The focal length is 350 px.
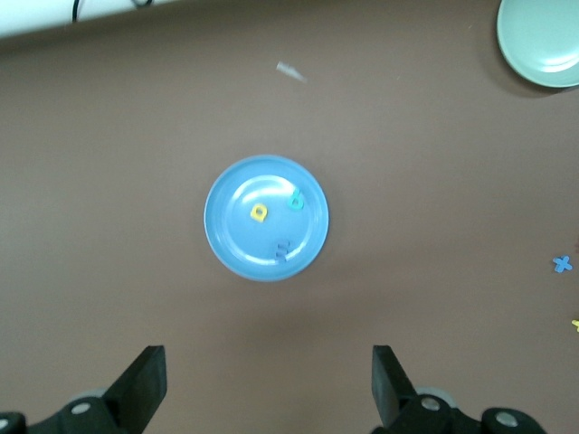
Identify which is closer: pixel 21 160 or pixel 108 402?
pixel 108 402

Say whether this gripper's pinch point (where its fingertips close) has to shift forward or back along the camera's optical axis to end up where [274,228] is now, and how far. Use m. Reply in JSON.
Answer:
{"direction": "forward", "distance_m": 0.410}

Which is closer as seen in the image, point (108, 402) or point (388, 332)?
point (108, 402)

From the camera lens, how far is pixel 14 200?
1.911ft

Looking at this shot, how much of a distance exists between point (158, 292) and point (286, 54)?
446mm

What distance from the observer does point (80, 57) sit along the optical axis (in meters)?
0.568

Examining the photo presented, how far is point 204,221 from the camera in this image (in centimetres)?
55.4

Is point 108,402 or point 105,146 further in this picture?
point 105,146

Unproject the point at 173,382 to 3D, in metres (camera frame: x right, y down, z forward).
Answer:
(-0.203, 0.277, 0.595)

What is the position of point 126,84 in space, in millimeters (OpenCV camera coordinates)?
(-272, -224, 570)

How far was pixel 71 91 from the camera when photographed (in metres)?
0.572

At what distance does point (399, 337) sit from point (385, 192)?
24.5cm

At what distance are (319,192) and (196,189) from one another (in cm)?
20.3

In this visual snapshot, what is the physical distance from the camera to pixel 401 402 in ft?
0.369

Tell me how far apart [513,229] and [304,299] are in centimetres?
36.6

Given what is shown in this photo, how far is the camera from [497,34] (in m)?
0.560

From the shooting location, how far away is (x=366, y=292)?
22.98 inches

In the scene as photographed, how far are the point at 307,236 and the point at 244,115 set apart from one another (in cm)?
22.2

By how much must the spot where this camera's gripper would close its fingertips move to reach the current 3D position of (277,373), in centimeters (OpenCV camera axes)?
(-1.5, 19.7, 42.8)

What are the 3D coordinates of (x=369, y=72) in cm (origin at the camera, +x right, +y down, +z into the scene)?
(12.5, -24.0, 56.5)

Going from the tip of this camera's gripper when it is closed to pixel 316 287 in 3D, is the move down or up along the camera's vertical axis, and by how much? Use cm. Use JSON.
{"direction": "down", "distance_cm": 4.9}

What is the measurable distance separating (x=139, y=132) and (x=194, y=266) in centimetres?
23.9

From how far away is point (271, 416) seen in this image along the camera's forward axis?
596 mm

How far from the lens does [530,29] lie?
0.554m

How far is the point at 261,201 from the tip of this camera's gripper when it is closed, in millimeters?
421
